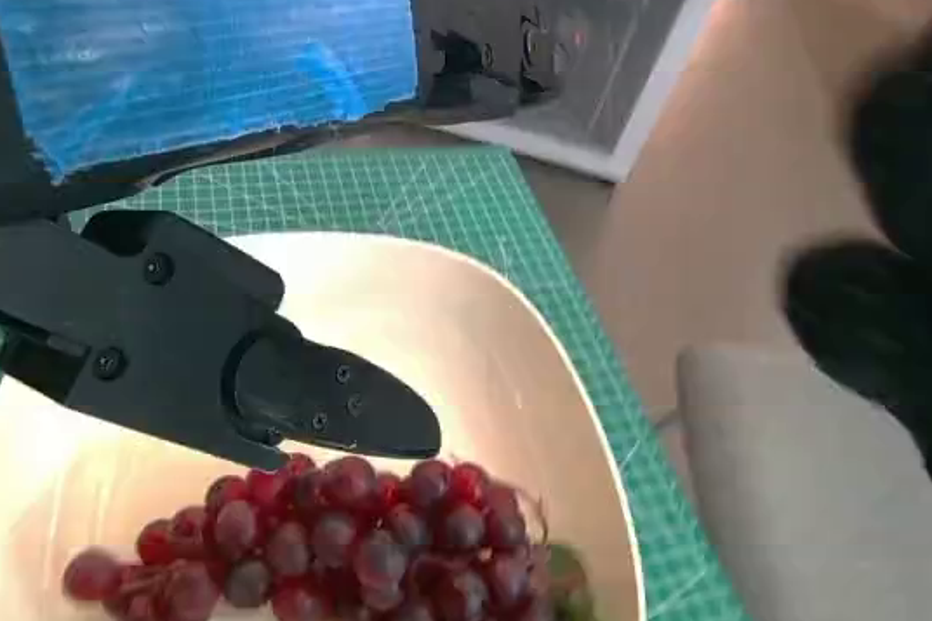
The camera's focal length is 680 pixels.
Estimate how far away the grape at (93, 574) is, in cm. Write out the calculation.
Real size ≈ 2.0 cm
Edge pixels: (63, 574), (120, 574)
Size in the image = 120 - 63 = 57 px
Depth = focal length × real size / size in the image = 680 × 2.0 / 57 = 23.9 cm
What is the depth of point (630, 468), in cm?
33.6
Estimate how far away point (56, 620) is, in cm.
23.5
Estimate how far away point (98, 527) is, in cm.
26.7
